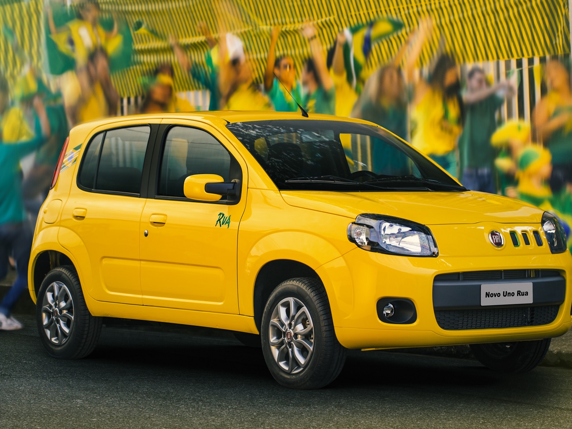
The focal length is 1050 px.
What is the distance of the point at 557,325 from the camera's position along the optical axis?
672cm

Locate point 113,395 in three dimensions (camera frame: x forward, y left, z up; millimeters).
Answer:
(6836, 1117, -1173)

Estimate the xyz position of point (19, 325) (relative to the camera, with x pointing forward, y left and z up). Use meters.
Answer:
(11.20, 2.84, -1.18)

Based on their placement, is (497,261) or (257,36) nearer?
(497,261)

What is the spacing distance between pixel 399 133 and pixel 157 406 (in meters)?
5.43

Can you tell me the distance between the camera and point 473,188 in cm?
1047

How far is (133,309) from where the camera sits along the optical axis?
7.91 meters

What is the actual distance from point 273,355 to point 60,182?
293 centimetres

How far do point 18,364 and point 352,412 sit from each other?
10.8 feet

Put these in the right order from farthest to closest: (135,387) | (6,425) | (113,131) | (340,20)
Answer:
(340,20) → (113,131) → (135,387) → (6,425)

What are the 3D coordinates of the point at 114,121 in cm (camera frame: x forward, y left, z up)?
(866, 141, 77)

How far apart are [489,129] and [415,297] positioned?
4414mm

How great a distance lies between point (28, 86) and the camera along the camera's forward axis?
48.0 feet

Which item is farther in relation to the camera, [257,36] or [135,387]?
[257,36]

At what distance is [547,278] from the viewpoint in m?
6.63

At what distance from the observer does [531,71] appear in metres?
9.95

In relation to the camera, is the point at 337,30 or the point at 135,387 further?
the point at 337,30

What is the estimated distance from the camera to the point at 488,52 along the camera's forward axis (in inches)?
406

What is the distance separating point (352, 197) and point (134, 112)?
24.2 ft

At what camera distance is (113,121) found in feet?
28.4

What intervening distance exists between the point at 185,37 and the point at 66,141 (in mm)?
4293

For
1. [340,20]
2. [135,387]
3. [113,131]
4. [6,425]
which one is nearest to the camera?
[6,425]

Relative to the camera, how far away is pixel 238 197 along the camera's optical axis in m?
7.13
